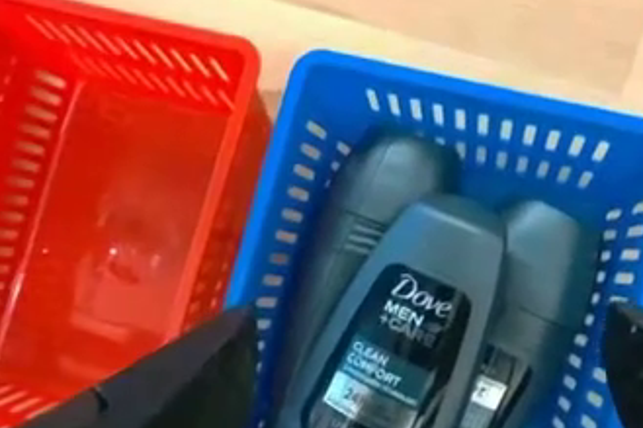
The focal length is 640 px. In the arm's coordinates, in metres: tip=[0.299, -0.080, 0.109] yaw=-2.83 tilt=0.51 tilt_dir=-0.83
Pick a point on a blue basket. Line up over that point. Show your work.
Blue basket: pixel (581, 395)
Going straight down, the gripper lands at: (473, 328)
Gap right in the image ≈ 0.029 m
Gap up in the image ≈ -0.020 m
Image right, in the arm's axes = (cos(yaw), sin(yaw)) = (cos(-2.83), sin(-2.83)) = (-0.952, -0.307)
Image up, in the arm's axes = (-sin(yaw), cos(yaw)) = (0.307, -0.952)
Move = gap right × image right + gap up × image up = 0.029 × (-0.952, -0.307) + (-0.020) × (0.307, -0.952) = (-0.034, 0.010) m
Target = tip + move = (0.299, -0.080) + (-0.034, 0.010) = (0.265, -0.070) m
Length of the move = √((-0.034)² + 0.010²) = 0.035 m
Lined up already (within 0.02 m)? 0.035 ≥ 0.02, so no
